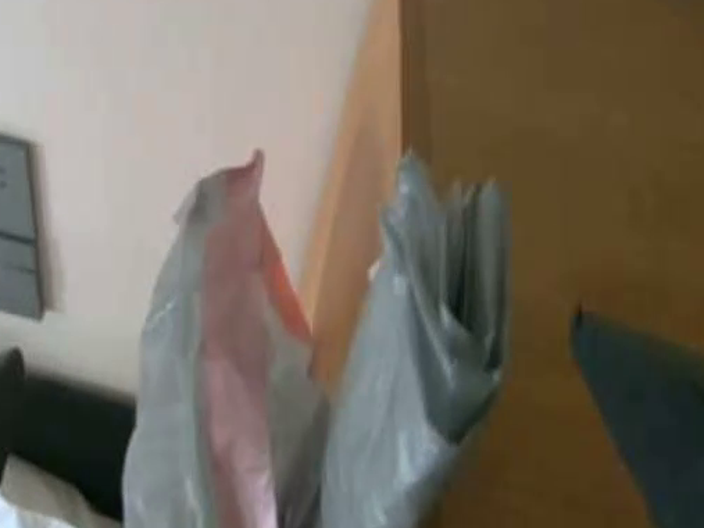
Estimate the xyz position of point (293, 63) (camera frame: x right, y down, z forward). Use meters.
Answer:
(-0.043, -0.108, 0.483)

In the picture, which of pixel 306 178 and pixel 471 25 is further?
pixel 306 178

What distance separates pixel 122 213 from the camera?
1.870 feet

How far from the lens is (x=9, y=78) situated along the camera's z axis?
0.491 m

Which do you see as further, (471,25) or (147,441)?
(471,25)

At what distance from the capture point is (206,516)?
10.15 inches

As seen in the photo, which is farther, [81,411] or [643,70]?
[81,411]

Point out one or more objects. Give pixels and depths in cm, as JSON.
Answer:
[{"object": "garbage bag", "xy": [217, 449], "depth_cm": 26.3}]

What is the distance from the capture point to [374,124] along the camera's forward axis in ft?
1.231

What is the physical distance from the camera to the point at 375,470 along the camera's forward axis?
0.195 meters

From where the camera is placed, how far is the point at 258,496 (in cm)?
25.8

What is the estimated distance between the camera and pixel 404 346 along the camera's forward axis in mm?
173

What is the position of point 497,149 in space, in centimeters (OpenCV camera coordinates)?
(6.3, -3.9, 31.6)

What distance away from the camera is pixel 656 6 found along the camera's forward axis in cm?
42.3

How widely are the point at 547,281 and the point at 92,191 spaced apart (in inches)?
16.06

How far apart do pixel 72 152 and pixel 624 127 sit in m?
0.403

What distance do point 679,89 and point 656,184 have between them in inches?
2.78

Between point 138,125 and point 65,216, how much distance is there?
0.114 m
